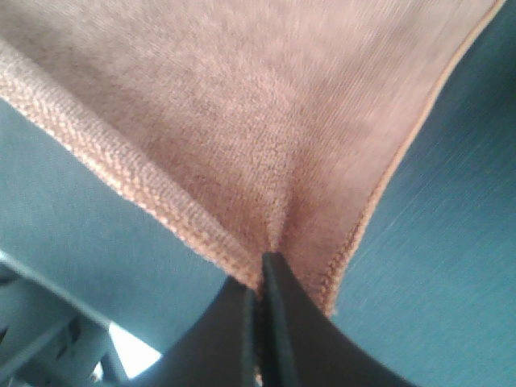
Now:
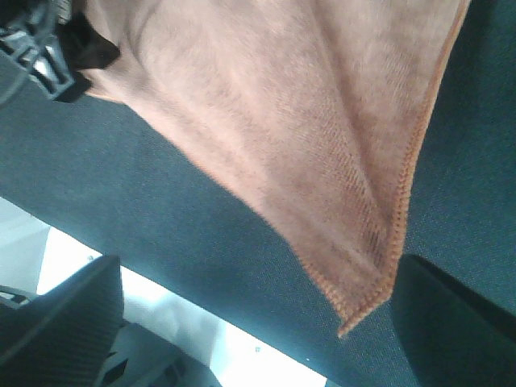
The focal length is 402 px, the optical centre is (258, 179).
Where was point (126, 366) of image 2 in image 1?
[5, 336]
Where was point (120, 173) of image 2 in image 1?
out of view
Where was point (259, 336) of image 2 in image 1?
[151, 342]
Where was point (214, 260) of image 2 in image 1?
[103, 259]
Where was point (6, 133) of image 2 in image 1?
out of view
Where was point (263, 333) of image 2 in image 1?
[155, 340]
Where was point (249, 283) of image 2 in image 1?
[143, 290]
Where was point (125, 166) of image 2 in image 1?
out of view
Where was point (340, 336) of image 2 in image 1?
hidden
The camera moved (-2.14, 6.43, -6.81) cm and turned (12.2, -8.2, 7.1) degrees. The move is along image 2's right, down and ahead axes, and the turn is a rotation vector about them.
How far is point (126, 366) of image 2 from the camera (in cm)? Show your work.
Same point in image 1: (5, 336)
Lens distortion: small
Without the rotation = (5, 336) rotated by (-12.2, 8.2, -7.1) degrees = (82, 457)
Shift in y = 457 - 366 = 91 px
Pixels from centre = 457 - 179 = 278 px
Depth = (focal length * move down - pixels from centre * move ahead) / shift = (402 * 6.43 - 278 * (-6.81)) / 91 = (2584.86 - (-1893.18)) / 91 = 4478.04 / 91 = 49.2 cm
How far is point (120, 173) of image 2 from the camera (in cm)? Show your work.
Same point in image 1: out of view, so can't triangulate
Depth by eye ~ 38.9 cm
